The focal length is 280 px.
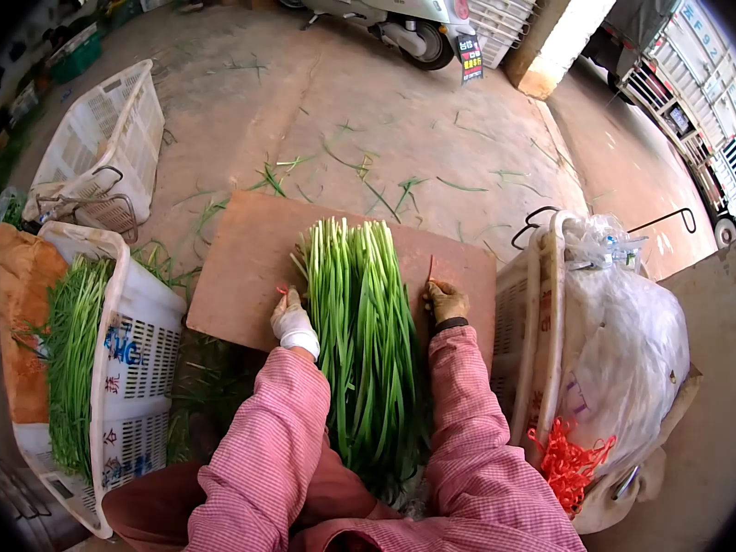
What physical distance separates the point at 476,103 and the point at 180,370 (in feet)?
5.813

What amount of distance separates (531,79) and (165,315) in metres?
2.259

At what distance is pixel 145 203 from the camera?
2.380 ft

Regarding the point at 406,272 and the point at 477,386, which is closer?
the point at 477,386

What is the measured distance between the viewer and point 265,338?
0.461m

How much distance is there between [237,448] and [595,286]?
594 millimetres

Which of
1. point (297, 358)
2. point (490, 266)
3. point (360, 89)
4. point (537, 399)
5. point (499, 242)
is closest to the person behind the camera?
point (297, 358)

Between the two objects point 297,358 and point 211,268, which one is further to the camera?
point 211,268

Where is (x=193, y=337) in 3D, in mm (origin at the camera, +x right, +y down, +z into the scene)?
(-496, 173, 676)

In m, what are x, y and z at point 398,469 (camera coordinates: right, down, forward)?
(0.054, 0.344, 0.414)

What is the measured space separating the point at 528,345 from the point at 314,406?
16.62 inches

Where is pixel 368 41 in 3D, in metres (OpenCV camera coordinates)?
(0.003, -1.473, 1.311)

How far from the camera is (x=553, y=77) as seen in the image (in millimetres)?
1208

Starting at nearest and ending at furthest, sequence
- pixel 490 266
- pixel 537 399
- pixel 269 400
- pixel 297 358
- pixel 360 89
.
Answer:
pixel 269 400
pixel 297 358
pixel 537 399
pixel 490 266
pixel 360 89

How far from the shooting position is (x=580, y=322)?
0.383 metres

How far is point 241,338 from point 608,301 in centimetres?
64.8

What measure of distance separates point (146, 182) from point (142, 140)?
15.8 cm

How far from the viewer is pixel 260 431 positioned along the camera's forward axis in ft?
0.832

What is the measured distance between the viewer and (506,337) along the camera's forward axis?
0.605m

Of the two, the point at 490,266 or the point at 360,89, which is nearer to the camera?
the point at 490,266

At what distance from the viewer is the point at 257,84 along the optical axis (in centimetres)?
104.9

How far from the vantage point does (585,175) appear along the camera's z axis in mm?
1326

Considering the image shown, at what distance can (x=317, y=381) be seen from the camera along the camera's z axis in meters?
0.327
